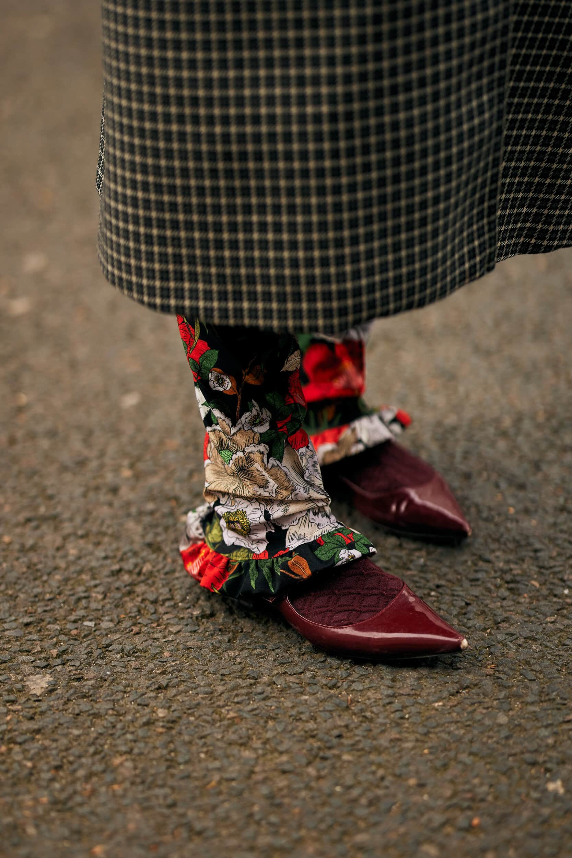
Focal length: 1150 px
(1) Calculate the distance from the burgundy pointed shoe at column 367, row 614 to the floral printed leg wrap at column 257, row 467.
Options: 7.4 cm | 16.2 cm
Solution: 16.2 cm
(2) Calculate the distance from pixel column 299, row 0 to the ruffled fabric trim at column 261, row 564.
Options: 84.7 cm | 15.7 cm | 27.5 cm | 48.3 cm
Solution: 48.3 cm
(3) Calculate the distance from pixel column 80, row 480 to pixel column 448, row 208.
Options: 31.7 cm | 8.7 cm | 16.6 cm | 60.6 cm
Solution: 60.6 cm
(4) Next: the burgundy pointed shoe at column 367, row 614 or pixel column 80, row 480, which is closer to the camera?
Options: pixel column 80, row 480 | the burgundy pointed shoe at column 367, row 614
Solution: the burgundy pointed shoe at column 367, row 614
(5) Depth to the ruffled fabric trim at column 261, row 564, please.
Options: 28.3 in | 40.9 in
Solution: 40.9 in
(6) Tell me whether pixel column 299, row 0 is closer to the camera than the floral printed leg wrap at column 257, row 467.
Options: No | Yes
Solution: Yes
